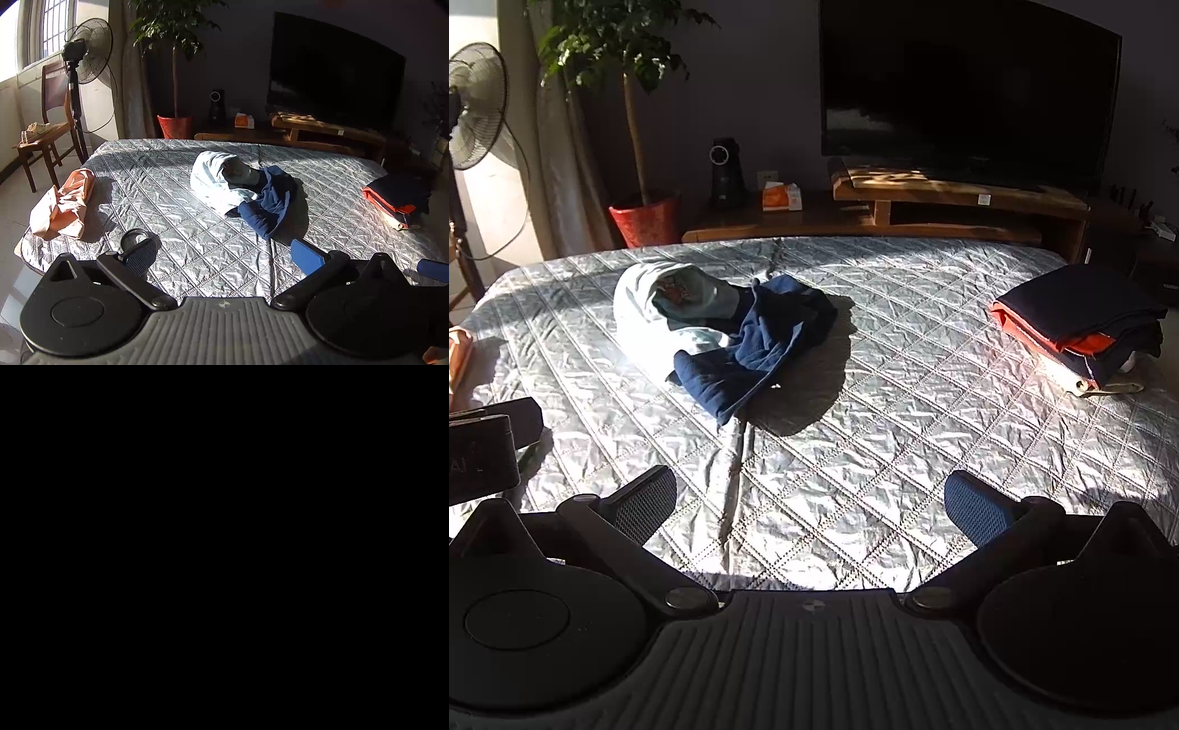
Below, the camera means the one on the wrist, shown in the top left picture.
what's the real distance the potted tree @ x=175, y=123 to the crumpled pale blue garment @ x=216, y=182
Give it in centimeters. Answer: 86.9 cm
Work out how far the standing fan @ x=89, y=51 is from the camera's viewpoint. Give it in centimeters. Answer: 80.3 cm
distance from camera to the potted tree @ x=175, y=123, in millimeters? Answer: 1213 mm
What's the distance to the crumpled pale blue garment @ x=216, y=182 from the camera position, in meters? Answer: 0.488 m
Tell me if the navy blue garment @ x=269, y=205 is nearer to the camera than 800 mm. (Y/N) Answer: Y
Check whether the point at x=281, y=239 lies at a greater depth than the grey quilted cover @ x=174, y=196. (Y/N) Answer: N
